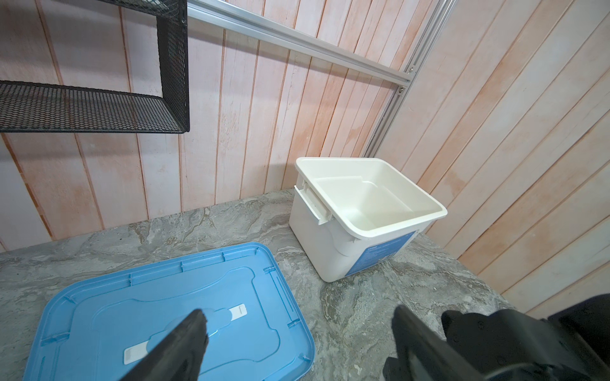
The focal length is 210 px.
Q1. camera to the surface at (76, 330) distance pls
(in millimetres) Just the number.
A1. 285

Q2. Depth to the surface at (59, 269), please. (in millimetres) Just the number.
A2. 338

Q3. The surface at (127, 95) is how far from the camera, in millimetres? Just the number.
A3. 284

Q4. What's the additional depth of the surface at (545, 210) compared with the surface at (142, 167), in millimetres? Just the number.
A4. 174

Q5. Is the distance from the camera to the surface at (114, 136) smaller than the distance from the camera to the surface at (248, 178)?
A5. yes

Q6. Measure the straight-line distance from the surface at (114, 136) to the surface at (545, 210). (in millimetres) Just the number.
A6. 994

